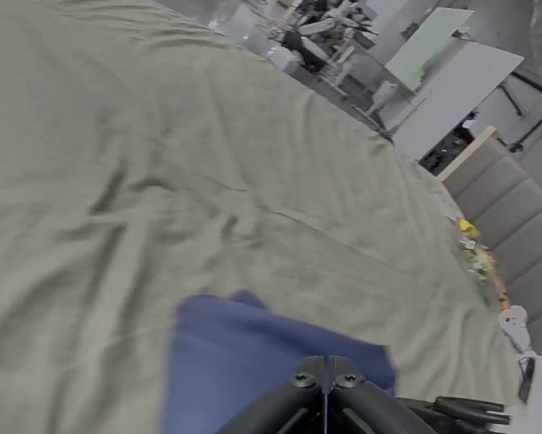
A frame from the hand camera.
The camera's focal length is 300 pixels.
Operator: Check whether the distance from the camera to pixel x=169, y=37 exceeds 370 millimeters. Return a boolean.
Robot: true
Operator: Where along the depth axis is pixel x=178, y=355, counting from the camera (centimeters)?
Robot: roughly 20.3 centimeters
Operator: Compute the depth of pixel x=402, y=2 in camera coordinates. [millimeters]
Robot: roughly 4345 millimeters
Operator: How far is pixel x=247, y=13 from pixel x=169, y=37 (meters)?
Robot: roughly 5.321 meters
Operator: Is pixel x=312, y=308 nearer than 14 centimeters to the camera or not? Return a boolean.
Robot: false
